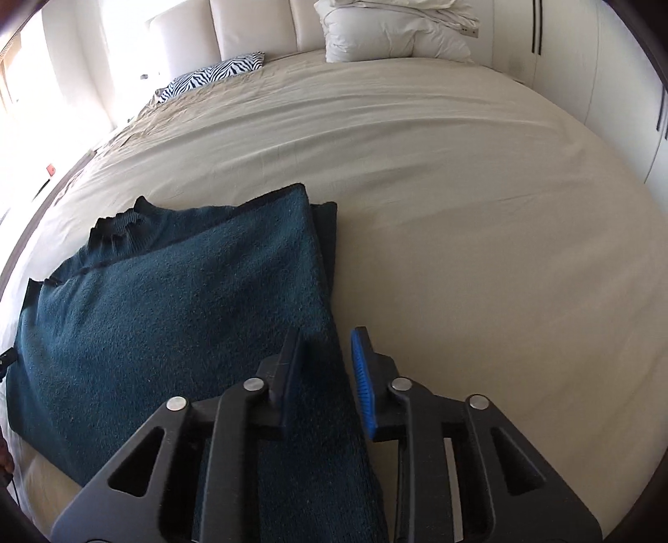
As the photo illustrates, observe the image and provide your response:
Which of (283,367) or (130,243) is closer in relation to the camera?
(283,367)

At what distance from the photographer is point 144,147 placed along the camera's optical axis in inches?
18.30

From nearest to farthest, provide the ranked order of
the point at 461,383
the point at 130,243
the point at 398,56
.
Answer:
the point at 461,383
the point at 130,243
the point at 398,56

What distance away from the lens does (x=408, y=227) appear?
8.00 inches

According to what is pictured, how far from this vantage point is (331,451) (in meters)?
0.100

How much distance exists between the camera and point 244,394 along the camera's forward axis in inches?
2.79

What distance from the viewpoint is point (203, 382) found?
4.86 inches

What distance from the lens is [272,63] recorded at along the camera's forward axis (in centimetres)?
100.2

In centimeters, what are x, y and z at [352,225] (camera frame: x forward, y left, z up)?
(21.2, -1.9, 3.8)

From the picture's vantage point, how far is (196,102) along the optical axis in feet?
2.296

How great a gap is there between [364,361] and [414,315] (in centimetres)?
7.8

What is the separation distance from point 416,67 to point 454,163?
65.3cm

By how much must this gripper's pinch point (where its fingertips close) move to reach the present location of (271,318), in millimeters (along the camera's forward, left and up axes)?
(19, 35, 9)

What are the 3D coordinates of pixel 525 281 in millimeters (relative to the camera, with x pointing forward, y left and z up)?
(157, -150, -8)

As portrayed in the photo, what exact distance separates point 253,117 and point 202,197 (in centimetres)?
24.8

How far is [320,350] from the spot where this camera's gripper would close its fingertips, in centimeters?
0.7

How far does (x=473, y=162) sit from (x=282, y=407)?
29.9 centimetres

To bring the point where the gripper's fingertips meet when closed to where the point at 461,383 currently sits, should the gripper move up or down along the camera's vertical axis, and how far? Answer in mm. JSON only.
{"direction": "down", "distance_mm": 28}

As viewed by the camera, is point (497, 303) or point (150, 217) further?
point (150, 217)

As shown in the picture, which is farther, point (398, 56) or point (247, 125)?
point (398, 56)

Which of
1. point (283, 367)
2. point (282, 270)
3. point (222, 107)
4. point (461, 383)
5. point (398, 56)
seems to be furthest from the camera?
point (398, 56)

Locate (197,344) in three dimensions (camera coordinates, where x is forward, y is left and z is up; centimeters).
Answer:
(13.8, 7.9, -4.4)

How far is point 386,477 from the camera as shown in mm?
101

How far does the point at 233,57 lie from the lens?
103.8 cm

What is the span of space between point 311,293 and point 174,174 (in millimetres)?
313

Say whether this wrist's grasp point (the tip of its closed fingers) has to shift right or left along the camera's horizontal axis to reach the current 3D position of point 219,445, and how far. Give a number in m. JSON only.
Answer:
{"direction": "left", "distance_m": 0.028}

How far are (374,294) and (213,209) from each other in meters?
0.167
